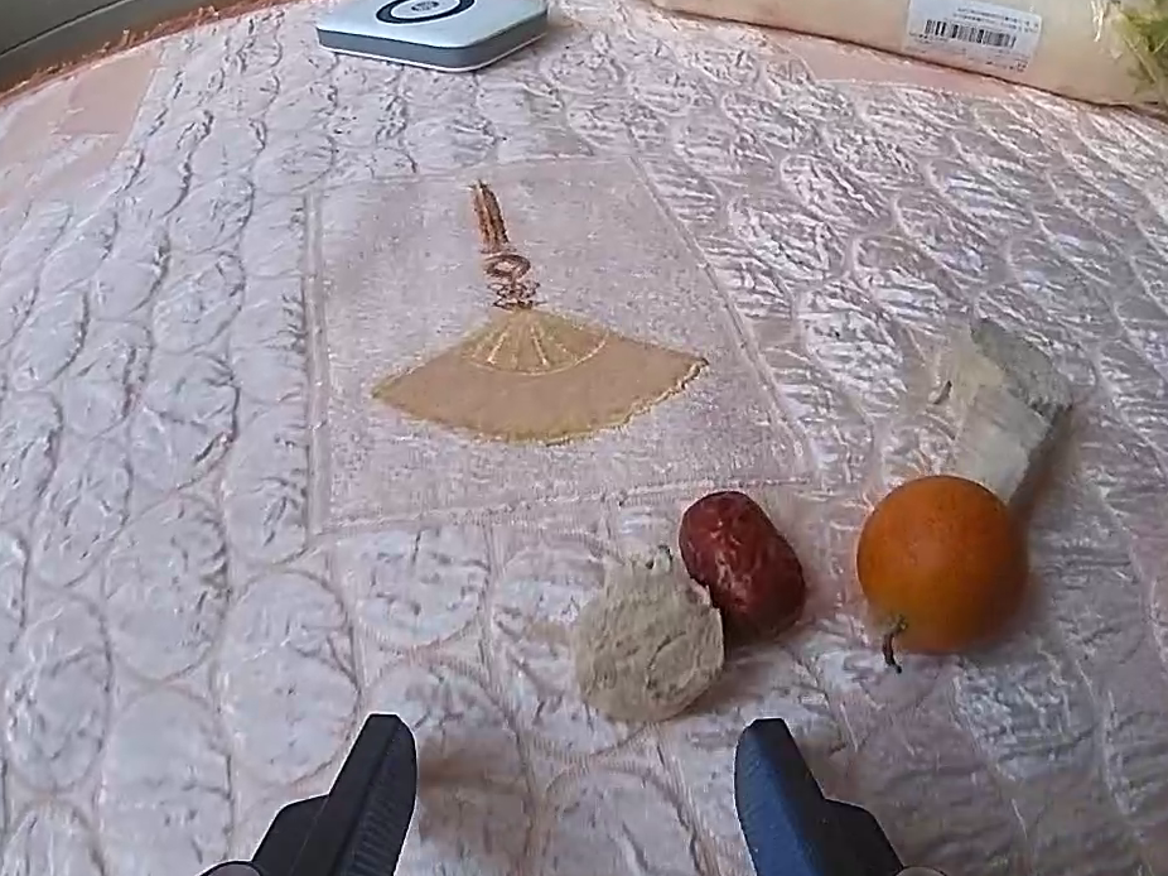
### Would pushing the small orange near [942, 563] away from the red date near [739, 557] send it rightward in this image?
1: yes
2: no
1

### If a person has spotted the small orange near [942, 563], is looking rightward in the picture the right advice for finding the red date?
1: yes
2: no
2

